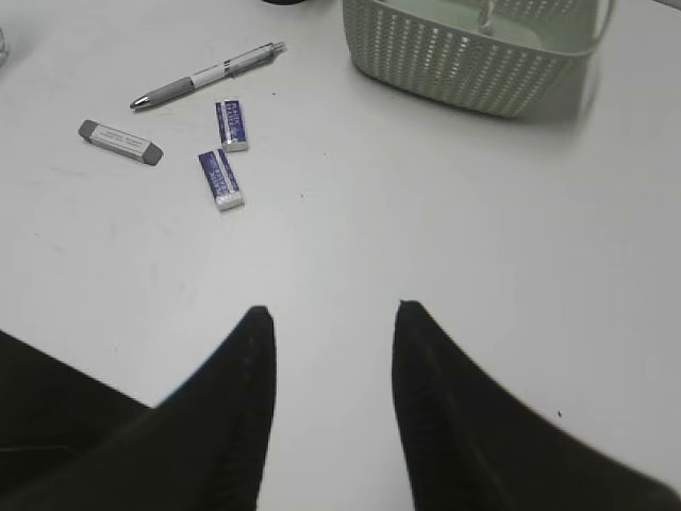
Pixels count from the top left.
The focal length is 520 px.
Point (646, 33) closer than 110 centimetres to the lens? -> yes
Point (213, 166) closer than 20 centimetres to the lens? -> no
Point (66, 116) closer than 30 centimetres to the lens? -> no
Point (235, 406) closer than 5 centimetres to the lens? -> no
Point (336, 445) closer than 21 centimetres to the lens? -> no
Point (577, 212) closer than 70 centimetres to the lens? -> yes
